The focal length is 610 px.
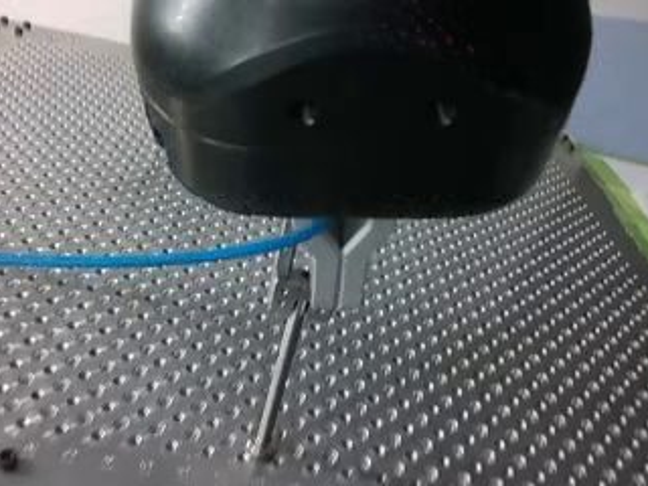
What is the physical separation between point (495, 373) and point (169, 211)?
29.7 cm

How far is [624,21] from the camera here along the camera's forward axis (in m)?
1.323

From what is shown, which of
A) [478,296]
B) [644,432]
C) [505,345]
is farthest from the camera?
[478,296]

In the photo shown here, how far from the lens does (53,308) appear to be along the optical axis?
400 mm

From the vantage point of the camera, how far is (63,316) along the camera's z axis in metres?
0.400

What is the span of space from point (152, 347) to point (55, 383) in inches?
2.50

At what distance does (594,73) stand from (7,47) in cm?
97.7

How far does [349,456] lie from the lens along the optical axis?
0.358m

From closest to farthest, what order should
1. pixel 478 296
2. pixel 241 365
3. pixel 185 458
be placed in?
pixel 185 458 → pixel 241 365 → pixel 478 296

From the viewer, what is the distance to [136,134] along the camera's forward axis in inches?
25.09

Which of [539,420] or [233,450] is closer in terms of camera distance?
[233,450]

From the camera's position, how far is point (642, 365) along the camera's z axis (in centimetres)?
50.3

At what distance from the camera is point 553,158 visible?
863mm

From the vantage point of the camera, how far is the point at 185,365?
38.6 centimetres

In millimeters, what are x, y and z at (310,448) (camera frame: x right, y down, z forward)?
(-8, 120, 357)

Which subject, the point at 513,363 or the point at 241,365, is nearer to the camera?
the point at 241,365

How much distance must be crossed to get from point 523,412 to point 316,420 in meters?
0.148

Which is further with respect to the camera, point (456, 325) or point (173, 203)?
point (173, 203)

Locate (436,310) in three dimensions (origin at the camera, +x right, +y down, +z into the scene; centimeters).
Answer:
(9.1, 5.5, 50.2)

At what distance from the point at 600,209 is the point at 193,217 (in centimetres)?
49.2

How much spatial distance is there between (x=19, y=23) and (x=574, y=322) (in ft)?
2.596

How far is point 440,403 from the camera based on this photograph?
1.361 ft

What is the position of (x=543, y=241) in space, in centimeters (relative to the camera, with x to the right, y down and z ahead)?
(22.5, -0.1, 64.8)
